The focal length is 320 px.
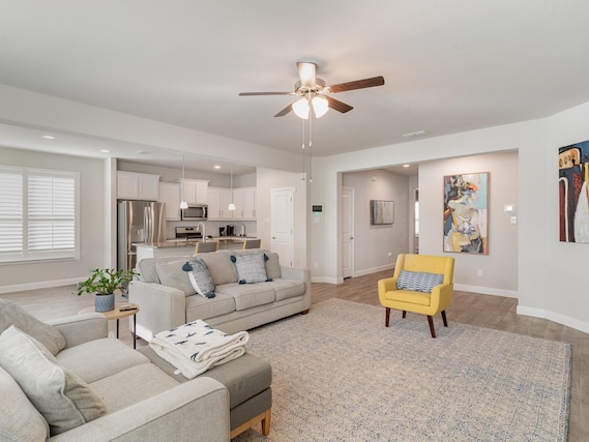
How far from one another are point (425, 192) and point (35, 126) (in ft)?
20.1

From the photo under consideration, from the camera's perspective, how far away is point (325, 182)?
6710mm

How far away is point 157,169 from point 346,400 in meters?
6.60

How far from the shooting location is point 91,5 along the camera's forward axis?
1.95 m

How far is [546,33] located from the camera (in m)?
2.35

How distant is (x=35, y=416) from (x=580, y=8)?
134 inches

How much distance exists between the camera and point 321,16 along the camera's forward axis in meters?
2.10

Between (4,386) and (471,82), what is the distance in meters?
3.85

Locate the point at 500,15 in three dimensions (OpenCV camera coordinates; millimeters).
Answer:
(1321, -1324, 2129)

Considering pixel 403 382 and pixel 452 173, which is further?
pixel 452 173

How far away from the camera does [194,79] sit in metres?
3.00

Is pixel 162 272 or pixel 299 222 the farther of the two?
pixel 299 222

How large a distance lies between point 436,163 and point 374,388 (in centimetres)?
487

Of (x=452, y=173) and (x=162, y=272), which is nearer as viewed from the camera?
(x=162, y=272)

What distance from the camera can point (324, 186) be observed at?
264 inches

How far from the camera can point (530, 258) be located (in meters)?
4.48

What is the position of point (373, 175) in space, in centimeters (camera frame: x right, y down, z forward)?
(193, -112, 805)

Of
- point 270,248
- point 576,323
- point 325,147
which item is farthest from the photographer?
point 270,248

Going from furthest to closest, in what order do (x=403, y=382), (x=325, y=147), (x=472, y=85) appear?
(x=325, y=147)
(x=472, y=85)
(x=403, y=382)

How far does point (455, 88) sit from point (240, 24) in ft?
7.46

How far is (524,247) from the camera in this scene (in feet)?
14.9

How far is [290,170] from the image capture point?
6.37 meters

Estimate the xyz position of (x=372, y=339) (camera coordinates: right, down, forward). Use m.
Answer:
(0.84, 1.29, 3.57)
